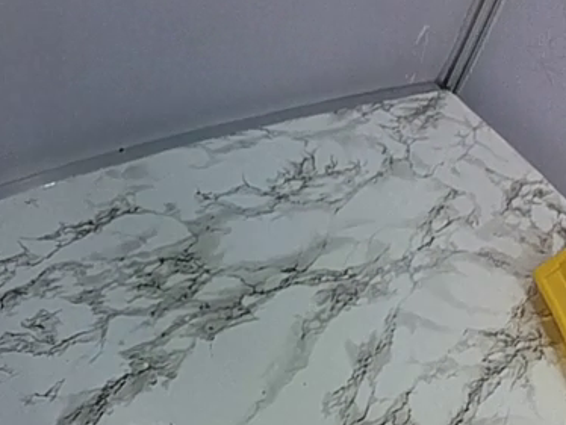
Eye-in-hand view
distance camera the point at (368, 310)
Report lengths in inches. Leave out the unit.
17.7
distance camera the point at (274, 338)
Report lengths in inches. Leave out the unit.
16.3
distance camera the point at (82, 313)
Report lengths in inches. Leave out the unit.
15.4
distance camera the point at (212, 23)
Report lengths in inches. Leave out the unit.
19.6
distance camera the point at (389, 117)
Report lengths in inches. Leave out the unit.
26.5
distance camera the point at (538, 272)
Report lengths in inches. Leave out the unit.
19.1
